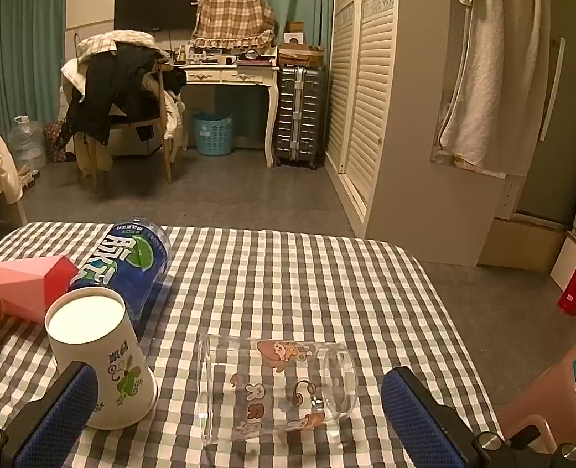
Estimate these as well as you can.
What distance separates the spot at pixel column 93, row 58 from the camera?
1.295 meters

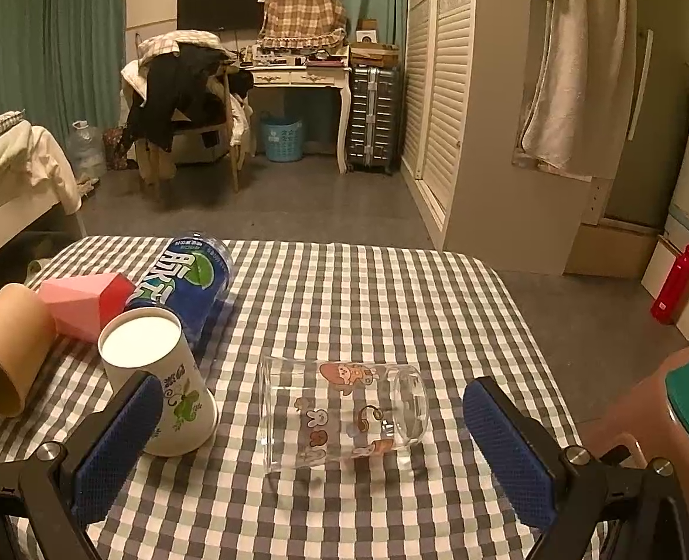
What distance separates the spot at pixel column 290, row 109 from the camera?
2.450 meters

